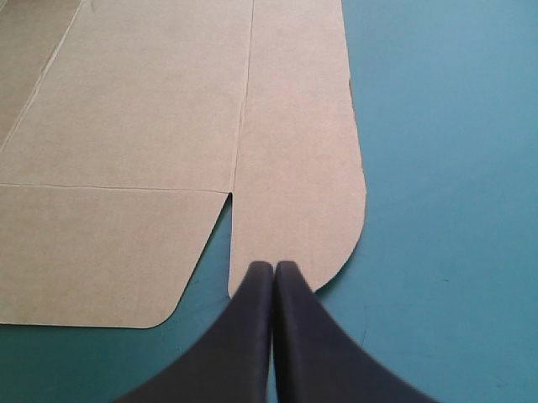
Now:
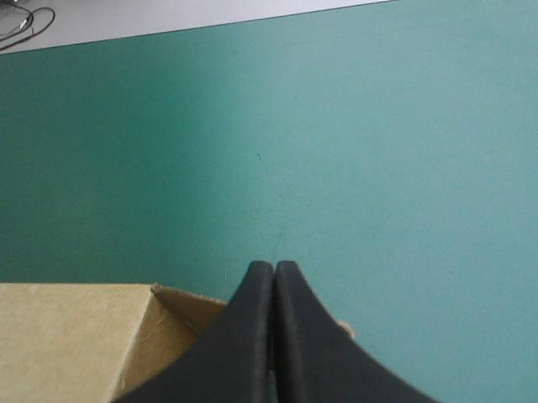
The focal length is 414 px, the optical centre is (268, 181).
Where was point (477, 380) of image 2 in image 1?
[492, 138]
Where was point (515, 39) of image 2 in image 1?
out of view
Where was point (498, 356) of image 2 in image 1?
[512, 124]
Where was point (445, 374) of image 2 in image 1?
[460, 130]
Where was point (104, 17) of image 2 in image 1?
out of view
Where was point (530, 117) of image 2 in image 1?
out of view
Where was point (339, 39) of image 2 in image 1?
out of view
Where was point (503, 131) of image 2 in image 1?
out of view
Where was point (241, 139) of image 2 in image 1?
out of view
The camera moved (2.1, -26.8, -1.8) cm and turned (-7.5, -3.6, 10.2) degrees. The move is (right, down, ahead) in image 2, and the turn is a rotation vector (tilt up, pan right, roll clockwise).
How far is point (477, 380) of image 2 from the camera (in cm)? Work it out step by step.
Same point in image 1: (492, 138)
Lens distortion: small
With the camera's turn undone = (492, 138) rotated by (7.5, 3.6, -10.2) degrees = (517, 35)
Disparity in y = 35 - 380 = -345 px
Pixels from centre = 35 - 181 = -146 px
Depth = (focal length × move down - pixels from centre × move ahead) / disparity = (414 × (-26.8) - (-146) × (-1.8)) / (-345) = (-11095.2 - 262.8) / (-345) = -11358 / (-345) = 32.9 cm
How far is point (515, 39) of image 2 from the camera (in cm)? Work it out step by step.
Same point in image 1: out of view, so can't triangulate
Depth ≈ 48.8 cm
